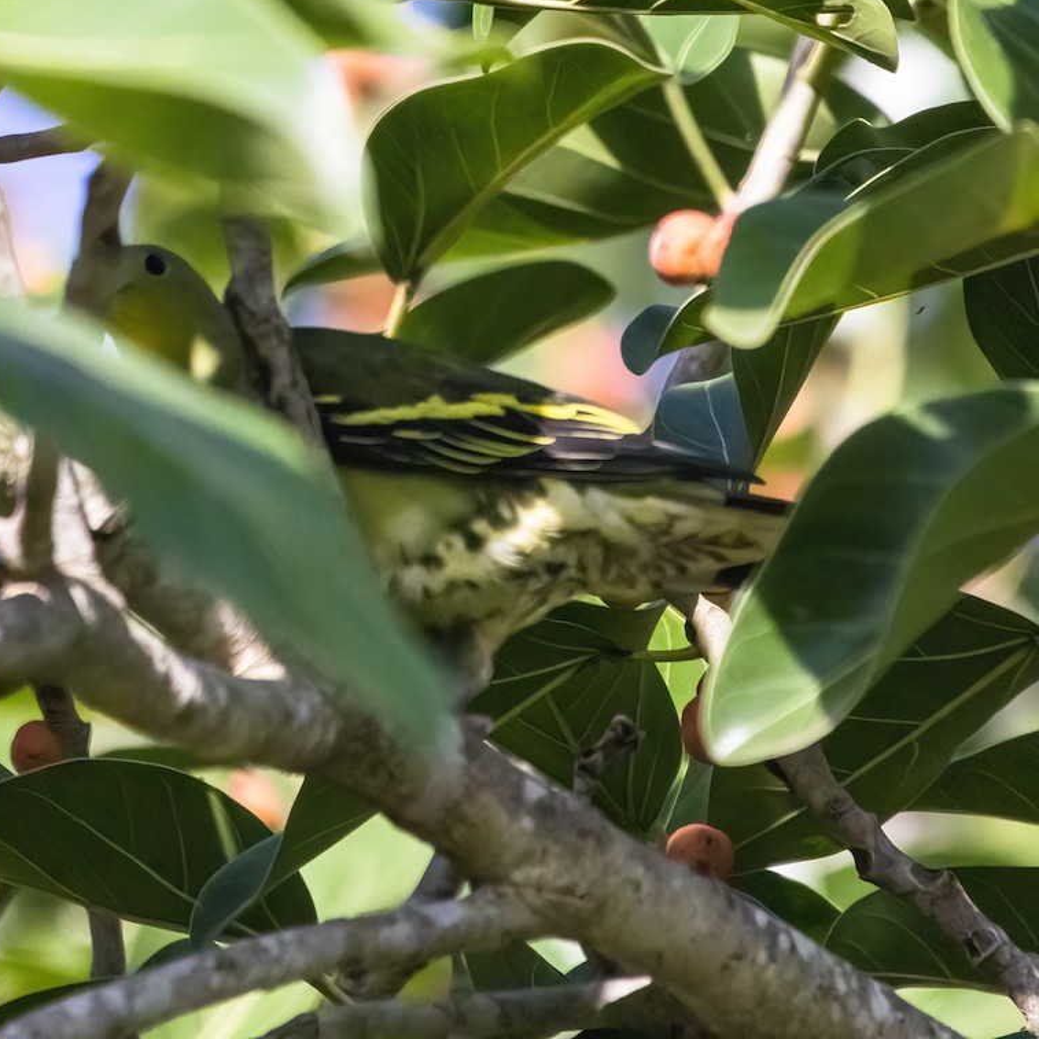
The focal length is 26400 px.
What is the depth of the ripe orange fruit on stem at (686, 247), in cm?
713.5
